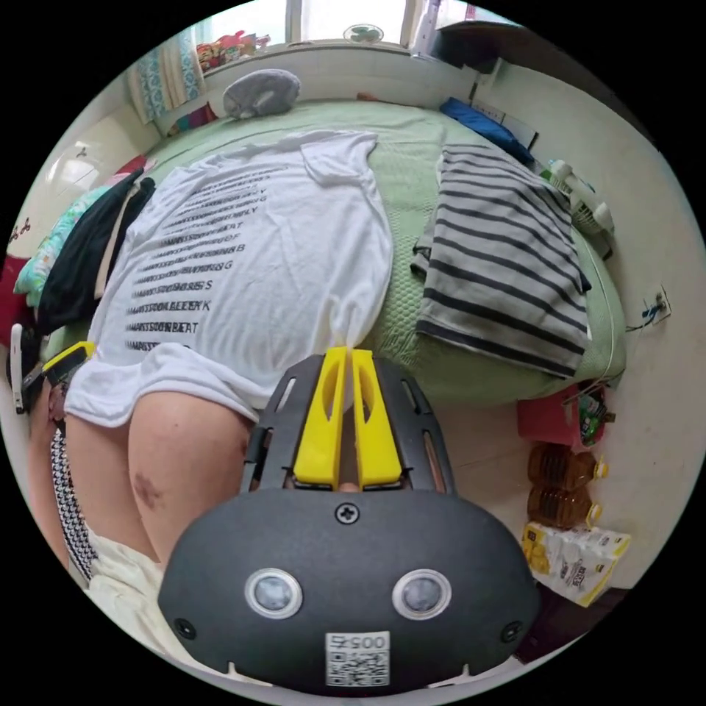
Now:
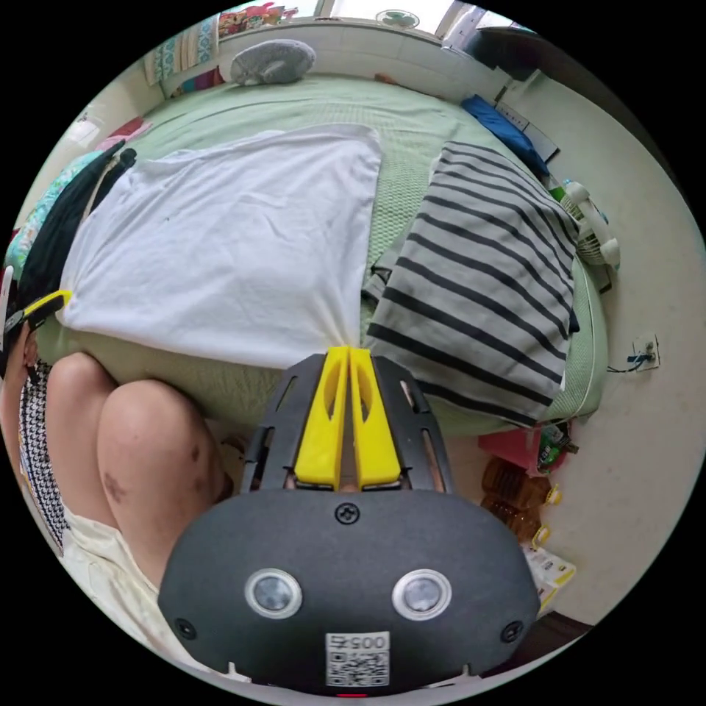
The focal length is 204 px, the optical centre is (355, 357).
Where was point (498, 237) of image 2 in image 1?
[506, 214]
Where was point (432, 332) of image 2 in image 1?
[474, 292]
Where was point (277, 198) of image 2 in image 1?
[318, 203]
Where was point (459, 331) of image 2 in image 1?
[495, 288]
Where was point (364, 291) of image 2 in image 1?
[413, 266]
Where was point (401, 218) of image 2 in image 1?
[424, 211]
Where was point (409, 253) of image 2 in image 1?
[442, 233]
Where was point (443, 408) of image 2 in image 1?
[495, 363]
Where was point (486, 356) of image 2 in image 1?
[521, 308]
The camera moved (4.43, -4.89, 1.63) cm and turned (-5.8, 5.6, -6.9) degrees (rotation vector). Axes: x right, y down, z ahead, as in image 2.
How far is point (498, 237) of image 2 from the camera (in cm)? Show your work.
In image 1: (506, 214)
Lens distortion: too large to triangulate
Depth ~ 16.4 cm
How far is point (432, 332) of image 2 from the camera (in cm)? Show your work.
In image 1: (474, 292)
Lens distortion: too large to triangulate
Depth ~ 16.9 cm
